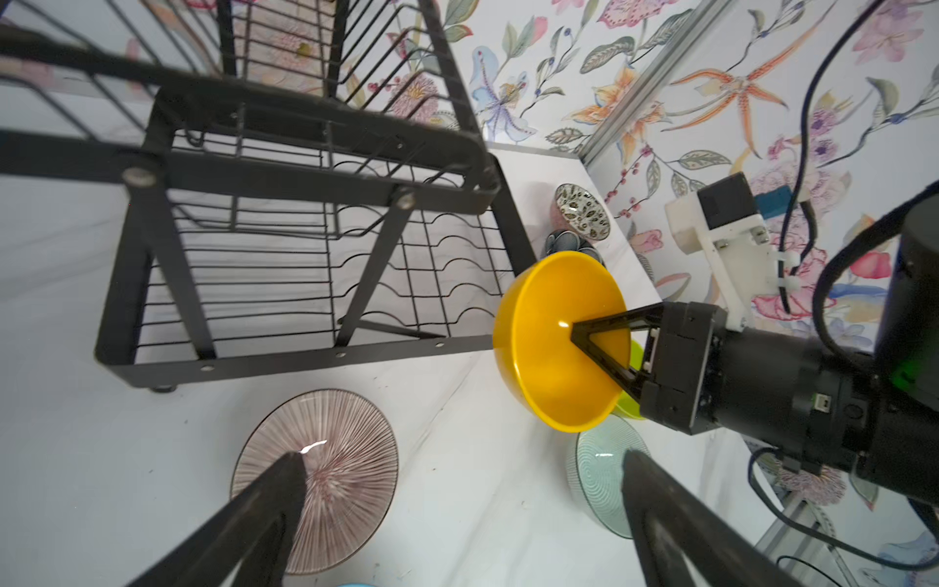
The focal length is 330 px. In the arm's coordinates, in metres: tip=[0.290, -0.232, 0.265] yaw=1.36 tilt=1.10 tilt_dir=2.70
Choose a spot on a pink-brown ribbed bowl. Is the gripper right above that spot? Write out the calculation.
Pink-brown ribbed bowl: pixel (327, 424)
Going straight down, the gripper lands at: (348, 507)
Gap right in the image ~ -0.029 m
Gap up in the image ~ 0.056 m
Image right, in the arm's axes = (cos(yaw), sin(yaw)) = (cos(1.36), sin(1.36)) = (0.209, 0.978)
Image up, in the arm's axes = (-sin(yaw), cos(yaw)) = (-0.978, 0.209)
Move = gap right * image right + gap up * image up = -0.029 * (0.209, 0.978) + 0.056 * (-0.978, 0.209) = (-0.061, -0.017) m
Target = tip + move = (0.290, -0.232) + (-0.061, -0.017) = (0.229, -0.249) m
Distance to move = sqrt((-0.061)**2 + (-0.017)**2) = 0.063 m
Lined up (within 0.02 m)? 0.063 >= 0.02, so no
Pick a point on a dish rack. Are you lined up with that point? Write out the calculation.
Dish rack: pixel (314, 117)
Going straight down, the gripper lands at: (348, 507)
Gap right in the image ~ -0.063 m
Gap up in the image ~ 0.102 m
Image right, in the arm's axes = (cos(yaw), sin(yaw)) = (cos(1.36), sin(1.36)) = (0.209, 0.978)
Image up, in the arm's axes = (-sin(yaw), cos(yaw)) = (-0.978, 0.209)
Move = gap right * image right + gap up * image up = -0.063 * (0.209, 0.978) + 0.102 * (-0.978, 0.209) = (-0.113, -0.040) m
Target = tip + move = (0.290, -0.232) + (-0.113, -0.040) = (0.177, -0.272) m
Distance to move = sqrt((-0.113)**2 + (-0.040)**2) = 0.120 m
Lined up (within 0.02 m)? 0.120 >= 0.02, so no
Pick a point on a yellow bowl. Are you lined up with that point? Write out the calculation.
Yellow bowl: pixel (565, 290)
Going straight down, the gripper lands at: (348, 507)
Gap right in the image ~ 0.120 m
Gap up in the image ~ 0.131 m
Image right, in the arm's axes = (cos(yaw), sin(yaw)) = (cos(1.36), sin(1.36)) = (0.209, 0.978)
Image up, in the arm's axes = (-sin(yaw), cos(yaw)) = (-0.978, 0.209)
Move = gap right * image right + gap up * image up = 0.120 * (0.209, 0.978) + 0.131 * (-0.978, 0.209) = (-0.103, 0.145) m
Target = tip + move = (0.290, -0.232) + (-0.103, 0.145) = (0.187, -0.087) m
Distance to move = sqrt((-0.103)**2 + 0.145**2) = 0.178 m
Lined up (within 0.02 m)? 0.178 >= 0.02, so no
